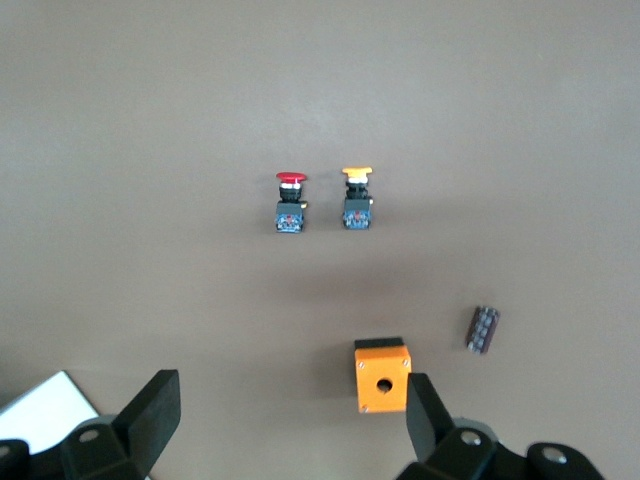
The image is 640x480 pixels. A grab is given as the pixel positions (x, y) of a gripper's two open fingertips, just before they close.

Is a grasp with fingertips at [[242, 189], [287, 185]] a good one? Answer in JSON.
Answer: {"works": false, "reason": "finger_hits_object"}

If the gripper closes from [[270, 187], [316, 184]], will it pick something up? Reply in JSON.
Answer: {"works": true}

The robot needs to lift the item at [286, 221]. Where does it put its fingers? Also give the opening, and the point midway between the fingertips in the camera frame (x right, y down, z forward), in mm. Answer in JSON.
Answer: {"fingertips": [[277, 169], [305, 230]], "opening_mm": 90, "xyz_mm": [-42, -56, 525]}

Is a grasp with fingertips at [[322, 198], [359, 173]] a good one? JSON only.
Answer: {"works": false, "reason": "finger_hits_object"}

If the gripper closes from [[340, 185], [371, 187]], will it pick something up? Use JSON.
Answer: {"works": true}

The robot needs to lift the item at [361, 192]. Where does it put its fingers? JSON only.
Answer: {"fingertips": [[337, 197], [378, 197]]}

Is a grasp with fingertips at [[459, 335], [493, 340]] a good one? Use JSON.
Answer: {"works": true}

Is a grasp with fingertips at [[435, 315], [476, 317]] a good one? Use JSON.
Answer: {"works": false, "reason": "finger_hits_object"}

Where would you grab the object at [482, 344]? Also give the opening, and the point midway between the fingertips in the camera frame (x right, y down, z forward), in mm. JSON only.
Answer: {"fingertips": [[465, 351], [494, 301]], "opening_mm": 85, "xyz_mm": [226, 122, 555]}

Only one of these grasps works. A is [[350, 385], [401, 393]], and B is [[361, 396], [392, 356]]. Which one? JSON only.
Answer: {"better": "A", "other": "too_narrow"}

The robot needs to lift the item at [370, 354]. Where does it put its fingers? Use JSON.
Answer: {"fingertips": [[349, 373], [403, 371]]}

